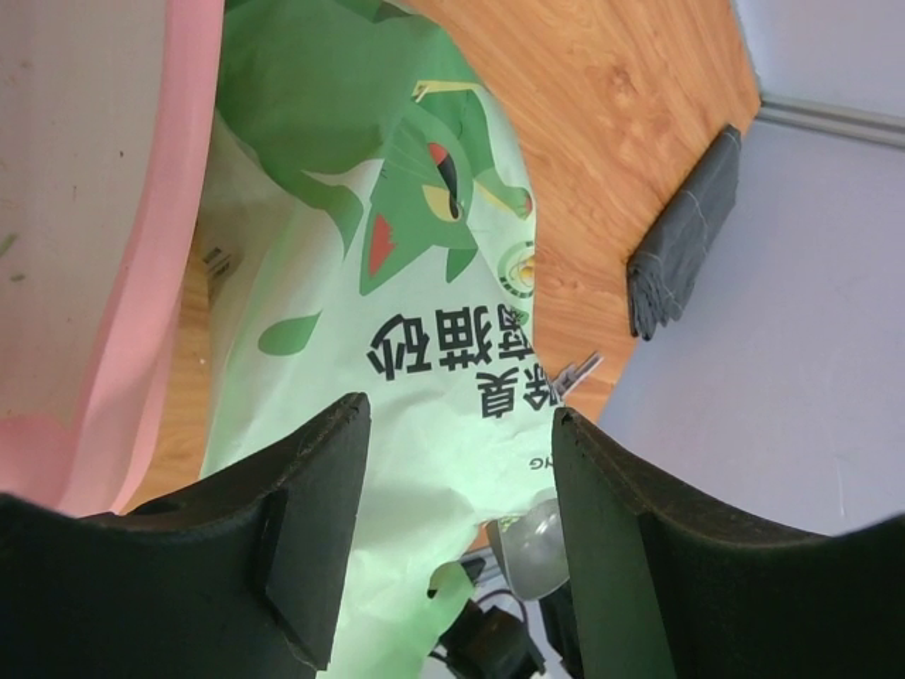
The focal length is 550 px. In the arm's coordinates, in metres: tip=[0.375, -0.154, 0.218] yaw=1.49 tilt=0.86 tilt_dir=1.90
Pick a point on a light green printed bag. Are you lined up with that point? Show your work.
Light green printed bag: at (365, 219)
Spot straight below the gripper: (306, 315)
Offset right in the image ≈ 0.043 m
Offset up in the image ≈ 0.019 m
Image right, in the arm's axes = (cos(yaw), sin(yaw)) = (cos(1.49), sin(1.49)) = (0.081, 0.997)
Image up, in the arm's axes = (-sin(yaw), cos(yaw)) = (-0.997, 0.081)
Move = offset right * image right + offset up * image up = 0.043 * (0.081, 0.997) + 0.019 * (-0.997, 0.081) = (-0.015, 0.044) m
New position = tip + move = (0.375, -0.154) + (-0.015, 0.044) = (0.360, -0.110) m
Distance to move = sqrt((-0.015)^2 + 0.044^2) = 0.046 m
Lined up (within 0.02 m)? 0.046 >= 0.02, so no
